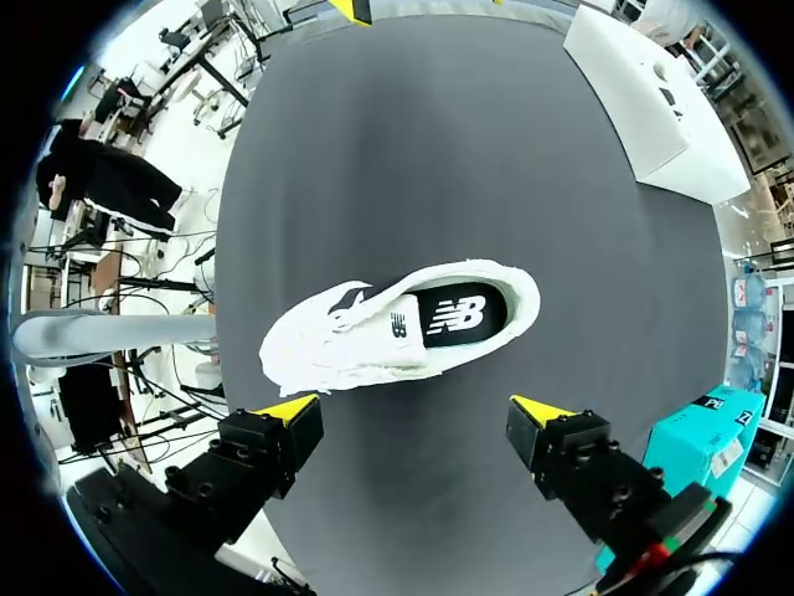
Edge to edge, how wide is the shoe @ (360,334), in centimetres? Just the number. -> 7.4
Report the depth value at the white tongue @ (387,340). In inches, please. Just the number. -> 7.7
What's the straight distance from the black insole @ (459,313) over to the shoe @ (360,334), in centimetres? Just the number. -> 9.4
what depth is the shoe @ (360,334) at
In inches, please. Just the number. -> 8.1
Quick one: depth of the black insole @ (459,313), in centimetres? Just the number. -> 24.2
